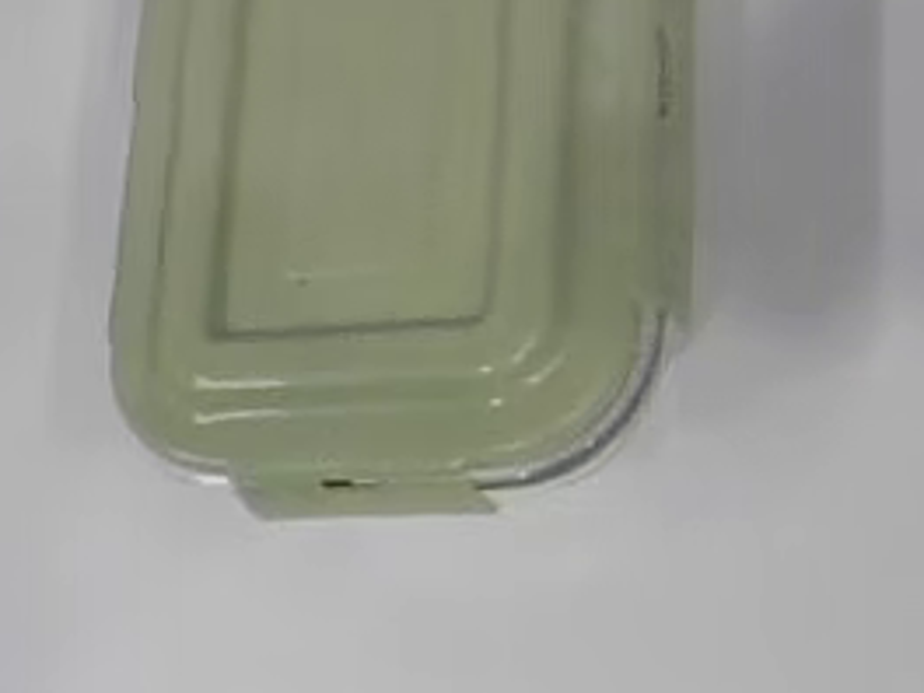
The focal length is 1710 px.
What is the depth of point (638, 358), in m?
0.29
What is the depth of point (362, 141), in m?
0.32
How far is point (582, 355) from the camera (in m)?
0.29
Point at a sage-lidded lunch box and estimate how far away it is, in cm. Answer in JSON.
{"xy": [404, 292], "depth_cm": 30.3}
